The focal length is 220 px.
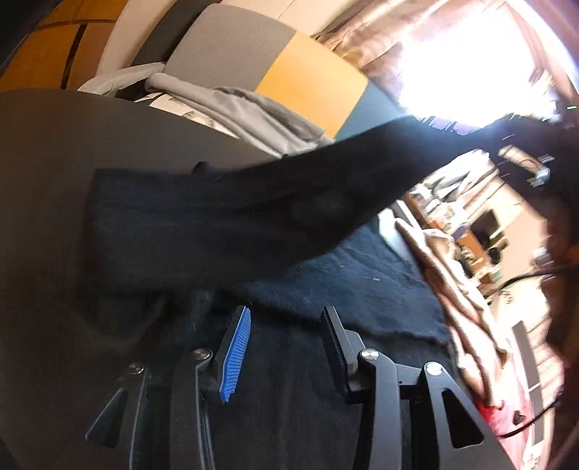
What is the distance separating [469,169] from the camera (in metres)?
1.244

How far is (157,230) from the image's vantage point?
0.427 ft

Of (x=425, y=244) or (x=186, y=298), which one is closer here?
(x=186, y=298)

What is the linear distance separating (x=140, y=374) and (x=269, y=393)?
0.077 meters

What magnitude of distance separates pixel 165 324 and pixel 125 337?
0.087 feet

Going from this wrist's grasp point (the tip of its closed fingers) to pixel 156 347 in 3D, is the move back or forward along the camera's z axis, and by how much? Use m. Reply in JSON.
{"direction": "back", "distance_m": 0.035}

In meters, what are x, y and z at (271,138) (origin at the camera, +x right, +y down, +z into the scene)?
(-0.043, -0.335, 0.600)

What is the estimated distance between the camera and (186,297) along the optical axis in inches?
4.54

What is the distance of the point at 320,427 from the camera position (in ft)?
0.351

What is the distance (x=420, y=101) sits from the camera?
30.27 inches

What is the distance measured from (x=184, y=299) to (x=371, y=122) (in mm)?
1040

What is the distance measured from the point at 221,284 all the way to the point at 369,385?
0.332ft

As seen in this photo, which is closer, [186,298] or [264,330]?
[186,298]

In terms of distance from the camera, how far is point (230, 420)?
0.287ft

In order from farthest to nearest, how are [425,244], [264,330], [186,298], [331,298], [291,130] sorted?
[291,130] → [425,244] → [331,298] → [264,330] → [186,298]

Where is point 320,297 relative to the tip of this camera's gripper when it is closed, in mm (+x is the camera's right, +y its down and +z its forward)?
(30, 4, 52)

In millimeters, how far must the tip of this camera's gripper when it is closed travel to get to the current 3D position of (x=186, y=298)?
58

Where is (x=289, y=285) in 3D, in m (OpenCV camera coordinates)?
(0.003, 0.027, 0.175)

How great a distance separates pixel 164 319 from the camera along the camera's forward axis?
10.8 centimetres

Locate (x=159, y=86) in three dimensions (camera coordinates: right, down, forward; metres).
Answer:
(-0.391, -0.507, 0.457)

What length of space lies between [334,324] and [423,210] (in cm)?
151.5

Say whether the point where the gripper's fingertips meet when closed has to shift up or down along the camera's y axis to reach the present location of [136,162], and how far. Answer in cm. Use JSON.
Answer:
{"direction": "up", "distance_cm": 12.4}

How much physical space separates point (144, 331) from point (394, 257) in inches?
14.80

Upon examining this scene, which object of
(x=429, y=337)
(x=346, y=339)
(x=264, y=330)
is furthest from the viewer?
(x=429, y=337)

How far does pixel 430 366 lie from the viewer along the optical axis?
62 mm

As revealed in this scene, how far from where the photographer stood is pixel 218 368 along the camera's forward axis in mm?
68

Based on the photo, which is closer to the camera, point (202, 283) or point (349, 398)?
point (349, 398)
